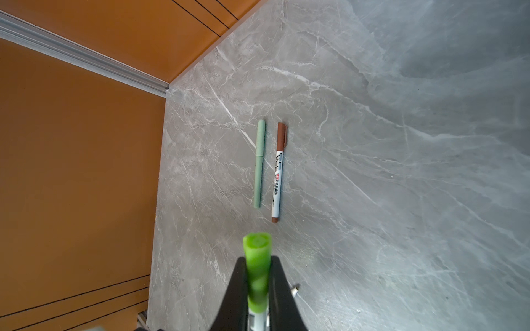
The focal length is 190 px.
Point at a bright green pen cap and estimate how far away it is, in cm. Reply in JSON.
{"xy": [256, 242], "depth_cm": 8.2}
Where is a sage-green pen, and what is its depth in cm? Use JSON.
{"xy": [260, 139], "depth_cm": 31.1}
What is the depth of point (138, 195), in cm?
61.2
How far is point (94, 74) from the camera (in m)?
0.56
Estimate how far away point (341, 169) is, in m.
0.23
